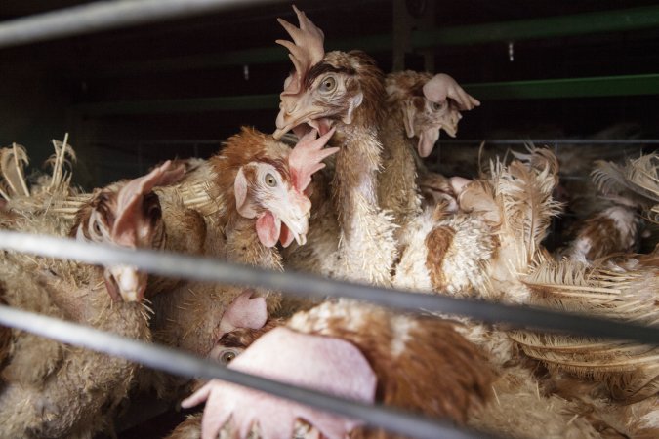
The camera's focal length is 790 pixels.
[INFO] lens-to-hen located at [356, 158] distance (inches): 23.4
